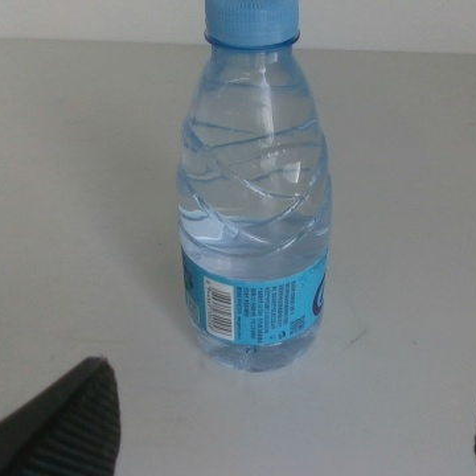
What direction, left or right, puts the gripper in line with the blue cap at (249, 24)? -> left
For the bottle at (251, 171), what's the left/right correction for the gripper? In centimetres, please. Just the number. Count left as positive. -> 1.4
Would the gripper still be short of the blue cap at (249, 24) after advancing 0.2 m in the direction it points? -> nope
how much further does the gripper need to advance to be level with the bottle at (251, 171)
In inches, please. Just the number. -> 4.4
